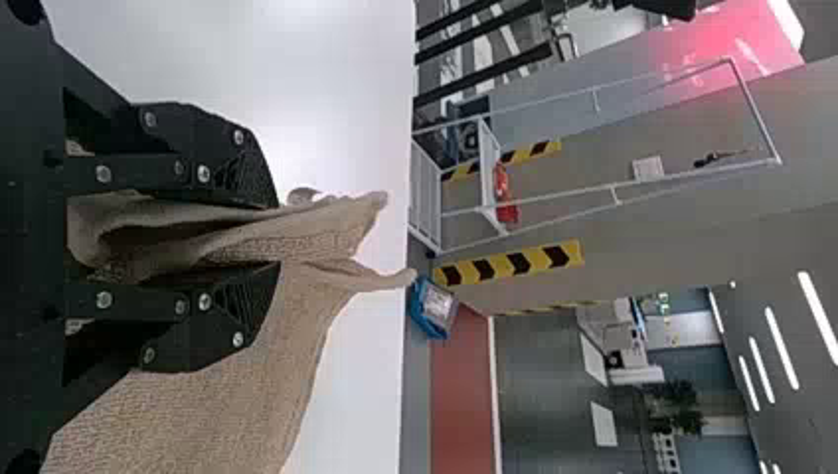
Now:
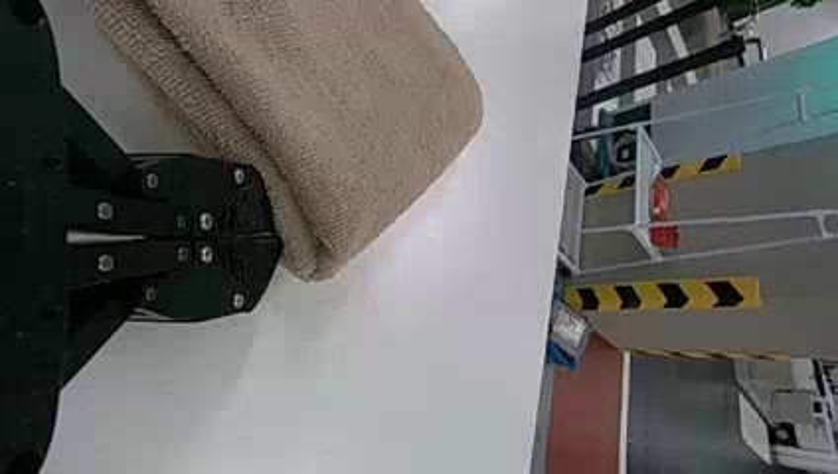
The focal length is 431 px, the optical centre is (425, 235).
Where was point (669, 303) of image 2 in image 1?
[516, 270]
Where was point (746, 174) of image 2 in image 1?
[564, 156]
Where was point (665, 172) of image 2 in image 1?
[503, 157]
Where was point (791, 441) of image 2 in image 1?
[619, 364]
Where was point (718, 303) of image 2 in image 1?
[552, 264]
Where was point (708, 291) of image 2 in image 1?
[544, 255]
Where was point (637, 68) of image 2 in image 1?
[476, 64]
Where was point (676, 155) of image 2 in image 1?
[512, 141]
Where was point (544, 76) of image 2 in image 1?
[384, 108]
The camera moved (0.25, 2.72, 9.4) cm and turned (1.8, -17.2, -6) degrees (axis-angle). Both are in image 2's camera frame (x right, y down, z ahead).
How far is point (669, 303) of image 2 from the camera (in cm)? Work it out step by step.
Match in image 1: (516, 270)
Lens distortion: small
Without the rotation = (516, 270) rotated by (-1.8, 17.2, 6) degrees = (660, 307)
Disparity in x = 660 - 669 = -9 px, too small to triangulate
Estimated depth ≈ 184.4 cm
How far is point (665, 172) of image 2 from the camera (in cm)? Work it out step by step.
Match in image 1: (503, 157)
Lens distortion: small
Without the rotation = (503, 157) rotated by (-1.8, 17.2, 6) degrees = (656, 180)
Disparity in x = 656 - 665 = -9 px, too small to triangulate
Estimated depth ≈ 211.4 cm
